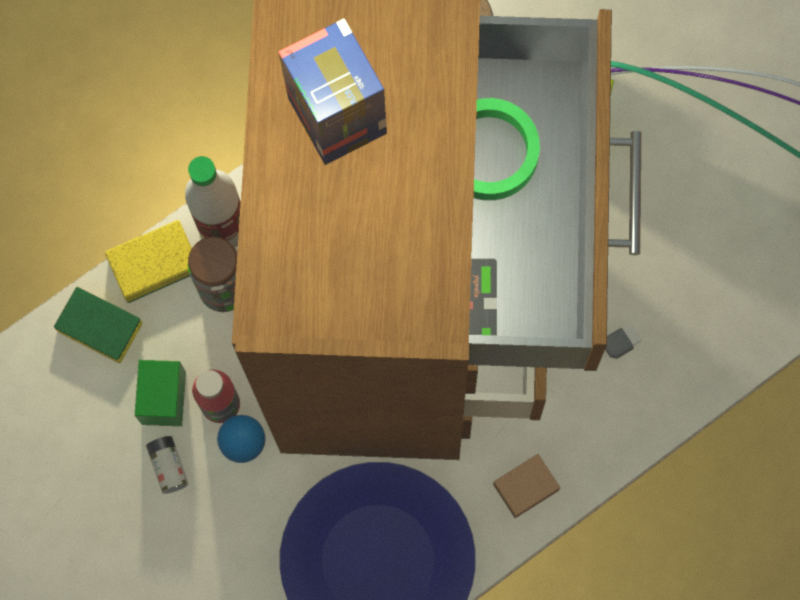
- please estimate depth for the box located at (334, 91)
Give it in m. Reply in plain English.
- 1.69 m, roughly.
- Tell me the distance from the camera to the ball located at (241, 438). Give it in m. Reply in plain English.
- Its depth is about 2.24 m.
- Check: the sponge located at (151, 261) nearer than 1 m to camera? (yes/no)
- no
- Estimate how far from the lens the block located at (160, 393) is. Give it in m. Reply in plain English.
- 2.25 m, roughly.
